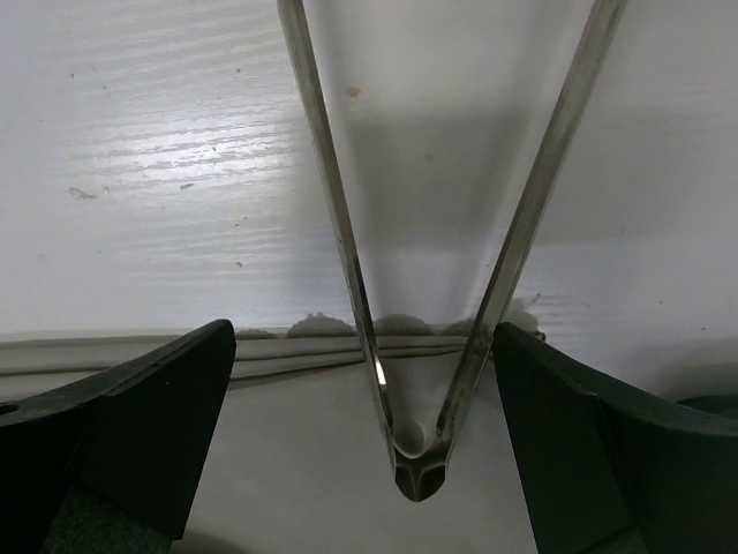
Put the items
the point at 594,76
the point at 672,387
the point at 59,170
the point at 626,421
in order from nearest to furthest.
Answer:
the point at 626,421 → the point at 594,76 → the point at 59,170 → the point at 672,387

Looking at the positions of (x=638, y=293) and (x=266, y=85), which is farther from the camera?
(x=638, y=293)

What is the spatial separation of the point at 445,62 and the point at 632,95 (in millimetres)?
65

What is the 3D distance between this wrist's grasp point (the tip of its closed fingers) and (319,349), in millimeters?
46

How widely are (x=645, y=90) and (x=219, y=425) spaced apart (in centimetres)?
21.4

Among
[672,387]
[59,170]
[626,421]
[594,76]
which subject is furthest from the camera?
[672,387]

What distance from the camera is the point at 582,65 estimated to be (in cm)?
15.0

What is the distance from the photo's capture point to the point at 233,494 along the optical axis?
0.220m

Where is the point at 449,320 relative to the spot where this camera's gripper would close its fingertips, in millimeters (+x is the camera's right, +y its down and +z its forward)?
(34, 0, 37)

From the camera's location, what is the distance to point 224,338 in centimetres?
14.2

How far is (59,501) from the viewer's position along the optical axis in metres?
0.071

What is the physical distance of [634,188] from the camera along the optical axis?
16.4 cm

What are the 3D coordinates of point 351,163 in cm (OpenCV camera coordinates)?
(-1.0, -4.0, 16.5)

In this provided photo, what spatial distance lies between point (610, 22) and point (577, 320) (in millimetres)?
108

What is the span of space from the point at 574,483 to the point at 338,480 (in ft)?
0.498

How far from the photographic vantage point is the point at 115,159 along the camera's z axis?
0.169 metres

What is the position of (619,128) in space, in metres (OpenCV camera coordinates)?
(0.084, -0.051, 0.157)

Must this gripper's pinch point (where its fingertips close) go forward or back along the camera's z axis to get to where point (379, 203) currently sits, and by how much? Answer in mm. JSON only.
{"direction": "forward", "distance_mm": 21}

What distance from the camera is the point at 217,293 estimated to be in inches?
7.36

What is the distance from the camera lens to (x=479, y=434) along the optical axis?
0.200m

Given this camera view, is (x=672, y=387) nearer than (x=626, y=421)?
No

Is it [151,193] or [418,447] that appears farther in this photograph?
[418,447]

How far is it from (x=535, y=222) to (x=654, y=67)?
0.206 feet

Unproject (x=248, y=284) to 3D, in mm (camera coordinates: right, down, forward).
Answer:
(-53, 4, 185)

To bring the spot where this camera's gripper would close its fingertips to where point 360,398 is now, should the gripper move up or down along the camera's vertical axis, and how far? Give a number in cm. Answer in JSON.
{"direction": "down", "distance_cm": 3.5}

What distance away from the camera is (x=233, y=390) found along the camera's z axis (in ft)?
0.643
